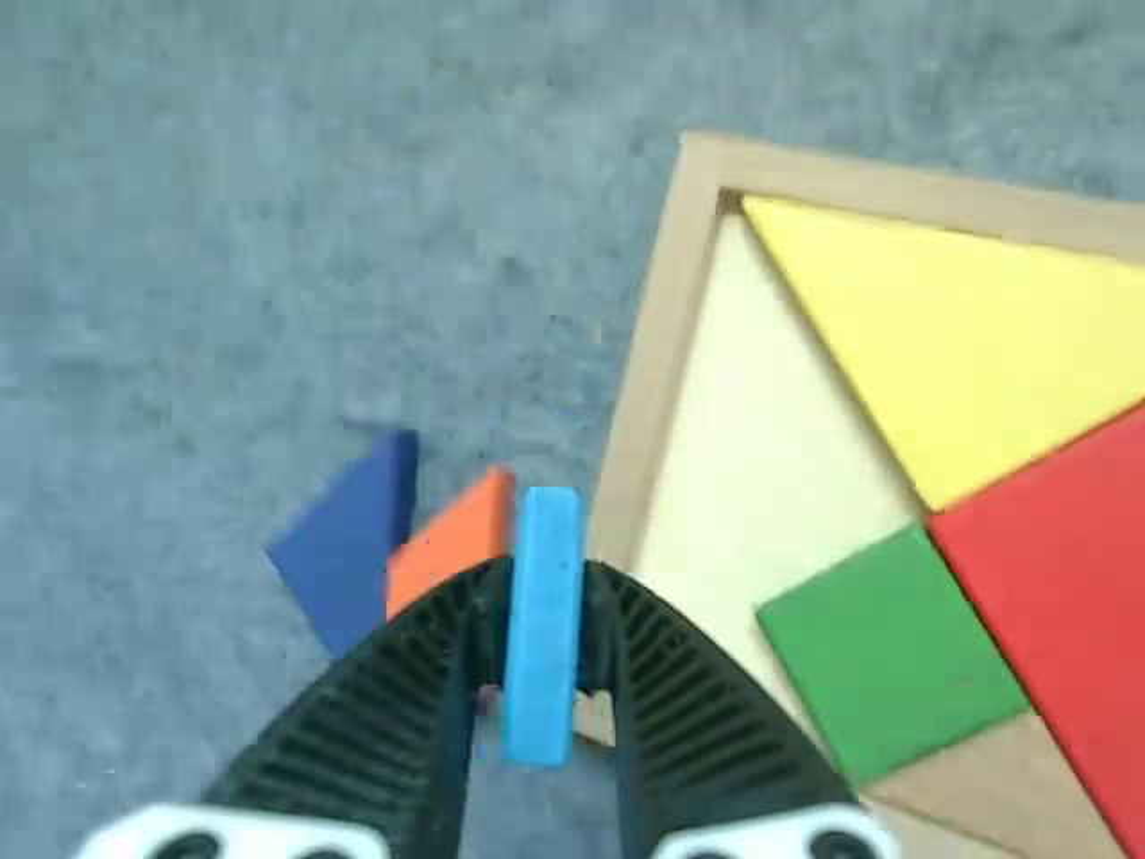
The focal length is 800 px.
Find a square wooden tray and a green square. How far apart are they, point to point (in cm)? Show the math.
Square wooden tray: pixel (655, 339), depth ≈ 16.7 cm
Green square: pixel (891, 652), depth ≈ 14.9 cm
Gap in the image plane ≈ 7.3 cm
Depth gap = 16.7 - 14.9 = 1.8 cm
Straight-line distance = sqrt(gap in the image plane^2 + depth gap^2) = sqrt(7.3^2 + 1.8^2) = 7.5 cm
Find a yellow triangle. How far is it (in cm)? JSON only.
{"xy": [966, 339], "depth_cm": 14.7}
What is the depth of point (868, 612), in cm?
15.0
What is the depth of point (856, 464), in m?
0.159
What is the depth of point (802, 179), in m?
0.158
